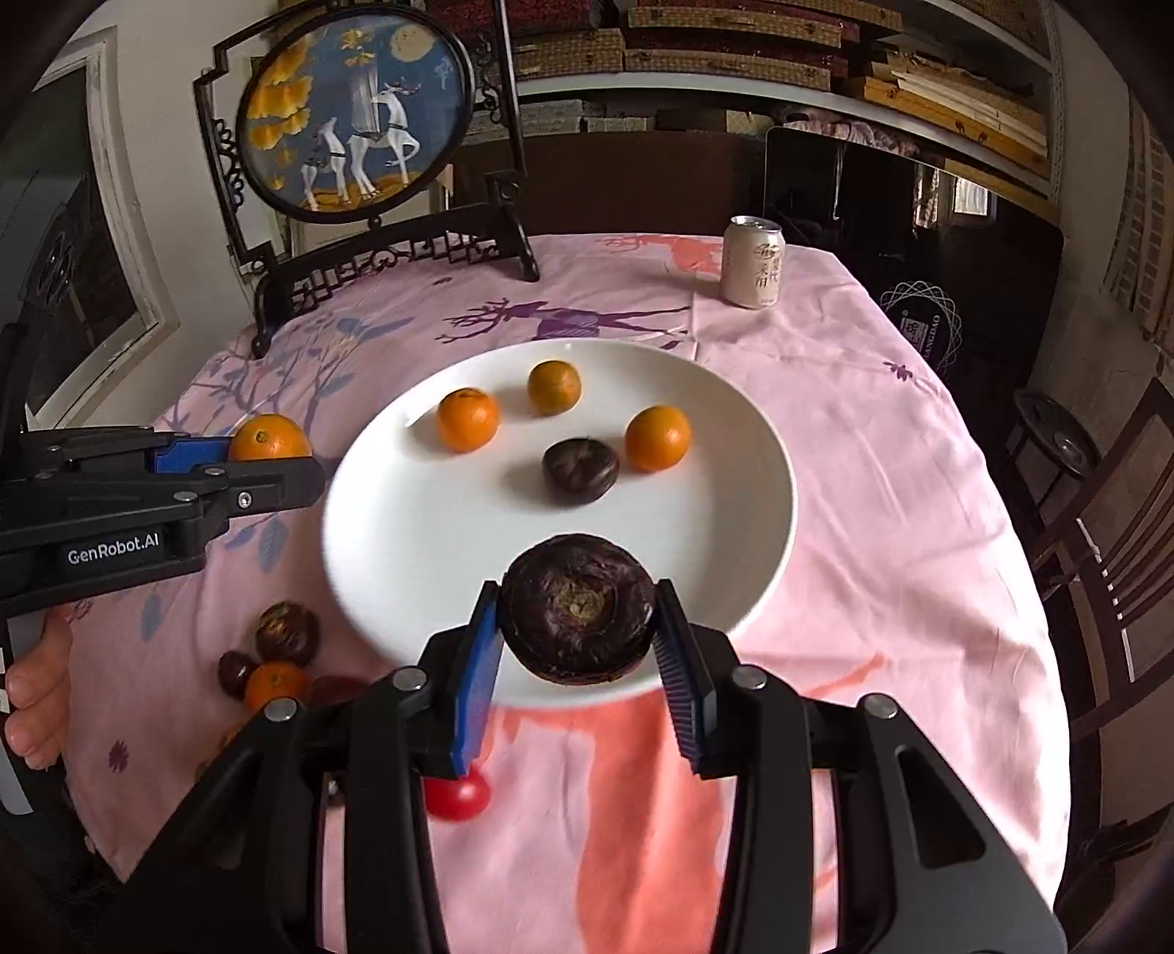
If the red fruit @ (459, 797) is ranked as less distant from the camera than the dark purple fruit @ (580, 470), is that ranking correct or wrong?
correct
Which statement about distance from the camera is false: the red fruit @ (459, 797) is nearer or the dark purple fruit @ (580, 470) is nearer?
the dark purple fruit is nearer
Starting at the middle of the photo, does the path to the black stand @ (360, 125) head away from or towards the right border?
away from
